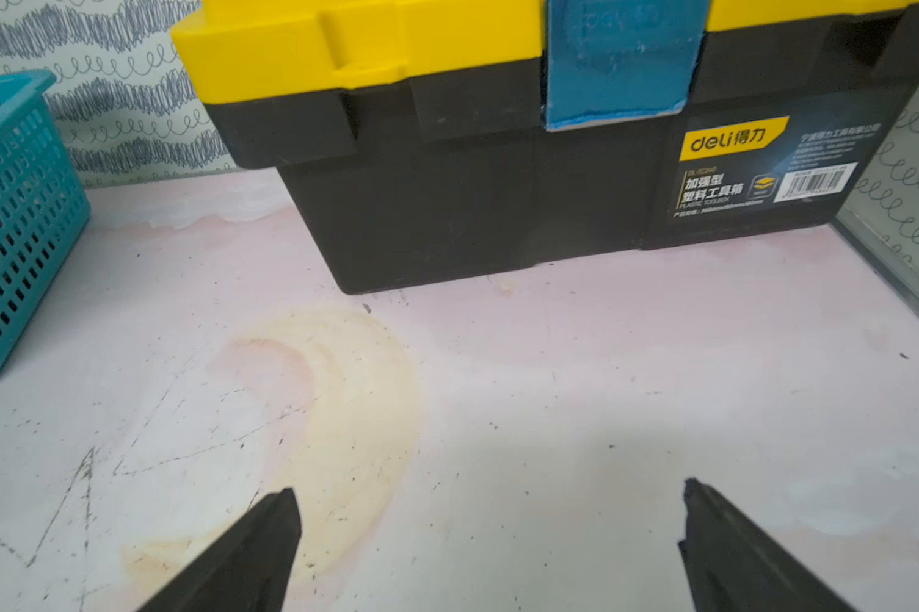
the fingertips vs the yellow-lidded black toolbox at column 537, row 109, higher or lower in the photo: lower
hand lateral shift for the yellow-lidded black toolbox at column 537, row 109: right 2 cm
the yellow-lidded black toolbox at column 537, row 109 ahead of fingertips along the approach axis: 13 cm
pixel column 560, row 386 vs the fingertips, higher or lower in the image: higher
